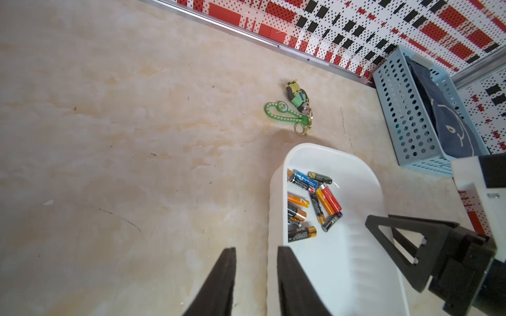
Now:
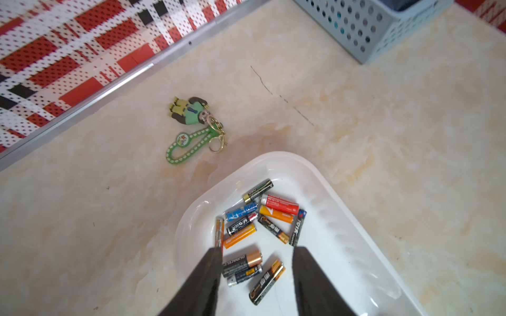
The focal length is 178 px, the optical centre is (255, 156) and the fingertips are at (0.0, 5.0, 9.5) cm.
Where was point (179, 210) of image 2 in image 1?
[256, 145]
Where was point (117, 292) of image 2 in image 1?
[179, 158]
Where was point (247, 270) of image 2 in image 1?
[291, 216]
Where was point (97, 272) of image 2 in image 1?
[171, 130]
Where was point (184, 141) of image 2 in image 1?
[283, 109]
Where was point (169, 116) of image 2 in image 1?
[280, 86]
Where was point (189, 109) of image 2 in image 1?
[300, 94]
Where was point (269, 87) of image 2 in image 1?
[345, 128]
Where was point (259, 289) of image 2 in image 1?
[293, 234]
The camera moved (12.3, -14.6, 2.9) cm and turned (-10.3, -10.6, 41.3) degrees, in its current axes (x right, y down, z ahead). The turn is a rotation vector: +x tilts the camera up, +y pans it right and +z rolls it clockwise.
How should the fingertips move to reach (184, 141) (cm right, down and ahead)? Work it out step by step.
Same point in image 1: (283, 109)
Lens distortion: small
With the camera's turn undone = (283, 109) rotated by (10.3, 10.6, -41.3) degrees = (264, 54)
Shift in y = 54 - 141 = -87 px
Pixels from centre = 54 - 156 = -102 px
Depth = (focal length * move down - pixels from centre * move ahead) / shift = (178 * (-14.6) - (-102) * 2.9) / (-87) = (-2598.8 - (-295.8)) / (-87) = -2303 / (-87) = 26.5 cm
Right of the camera ≈ -10.4 cm
Down from the camera ≈ -2.0 cm
Offset = (right, down, depth) - fingertips = (-10.4, -2.0, 26.5) - (0.0, 5.0, 9.5) = (-10.4, -7.0, 17.0) cm
Between the fingers? no
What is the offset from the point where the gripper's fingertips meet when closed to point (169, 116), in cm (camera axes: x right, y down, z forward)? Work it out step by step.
Same point in image 1: (280, 86)
Lens distortion: small
With the camera's turn undone = (280, 86) rotated by (10.3, 10.6, -41.3) degrees = (244, 36)
Shift in y = 36 - 116 = -80 px
Pixels from centre = 36 - 156 = -120 px
Depth = (focal length * move down - pixels from centre * move ahead) / shift = (178 * (-14.6) - (-120) * 2.9) / (-80) = (-2598.8 - (-348)) / (-80) = -2250.8 / (-80) = 28.1 cm
Right of the camera ≈ -13.5 cm
Down from the camera ≈ -5.9 cm
Offset = (right, down, depth) - fingertips = (-13.5, -5.9, 28.1) - (0.0, 5.0, 9.5) = (-13.5, -10.9, 18.6) cm
Between the fingers? no
